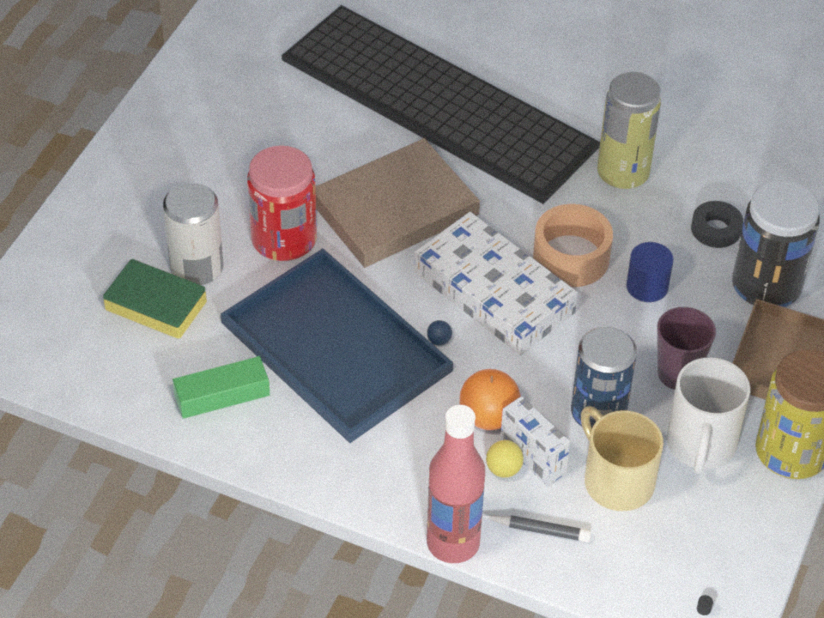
Camera distance of the jar at (776,243)? Roughly is fine.
2.3 m from the camera.
What is the depth value of the can at (193,233)? Roughly is fine.
The can at (193,233) sits about 2.4 m away.
Based on this photo, what's the distance between the surface at (451,135) and the tray at (336,344)? Roughly is fine.
Just about 0.4 m.
What is the distance between the ball at (439,332) and the surface at (52,274), measured point to point? Roughly is fine.
About 0.5 m, straight-line.
What's the spatial distance between the jar at (776,243) and the can at (193,233)? Roughly is fine.
~0.7 m
Figure out the depth difference between the surface at (293,560) and the closer ball at (439,332)
Roughly is fine.
About 0.7 m.
